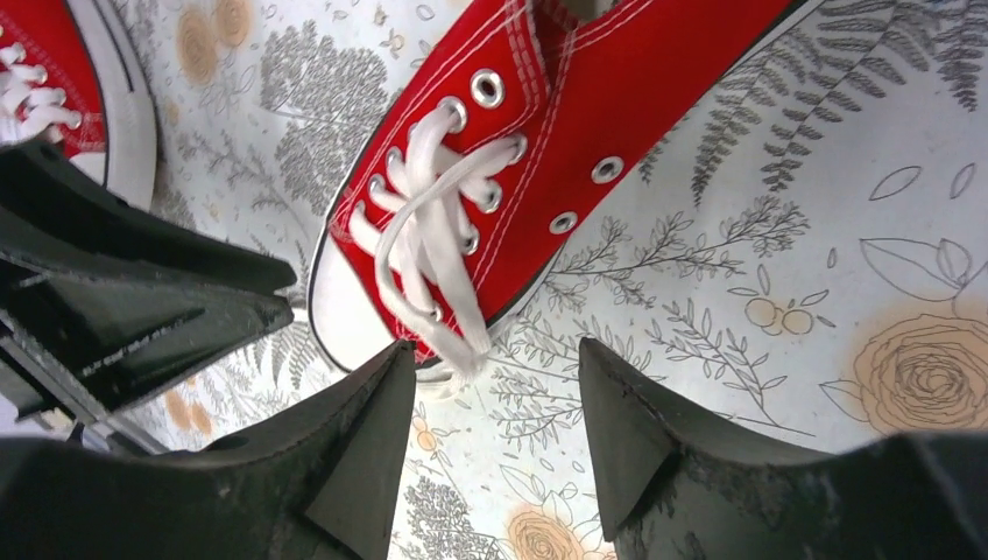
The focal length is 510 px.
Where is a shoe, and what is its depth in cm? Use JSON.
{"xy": [540, 102], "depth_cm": 13.0}
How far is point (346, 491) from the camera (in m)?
0.084
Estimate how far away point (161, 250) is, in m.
0.233
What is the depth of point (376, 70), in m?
0.218
